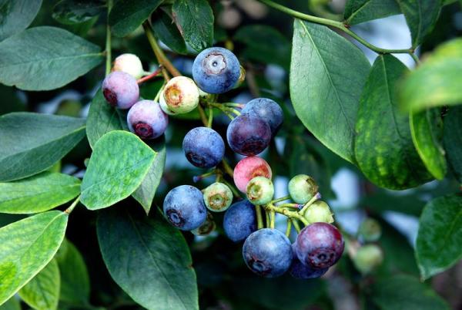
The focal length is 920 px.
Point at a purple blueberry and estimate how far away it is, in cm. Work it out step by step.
Position in the image: (267, 253)
Endpoints: (247, 237), (288, 268)
Apparent size = √((288 - 247)² + (268 - 237)²) = 51 px
Physical size ≈ 1.6 cm
Distance = focal length × physical size / apparent size = 920 × 1.6 / 51 = 28.9 cm
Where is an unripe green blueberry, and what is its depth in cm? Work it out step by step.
Position in the image: (180, 95)
Endpoints: (173, 112), (188, 77)
Apparent size = √((188 - 173)² + (112 - 77)²) = 38 px
Physical size ≈ 1.3 cm
Distance = focal length × physical size / apparent size = 920 × 1.3 / 38 = 31.5 cm
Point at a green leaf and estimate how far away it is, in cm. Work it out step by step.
Position in the image: (326, 84)
Endpoints: (314, 24), (342, 156)
Apparent size = √((342 - 314)² + (156 - 24)²) = 135 px
Physical size ≈ 4.5 cm
Distance = focal length × physical size / apparent size = 920 × 4.5 / 135 = 30.7 cm
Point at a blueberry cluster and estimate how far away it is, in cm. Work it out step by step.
Position in the image: (246, 172)
Endpoints: (130, 54), (322, 274)
Apparent size = √((322 - 130)² + (274 - 54)²) = 292 px
Physical size ≈ 9.5 cm
Distance = focal length × physical size / apparent size = 920 × 9.5 / 292 = 29.9 cm
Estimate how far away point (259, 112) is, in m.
0.303
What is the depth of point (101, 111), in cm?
32.3
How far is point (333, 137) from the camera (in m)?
0.299
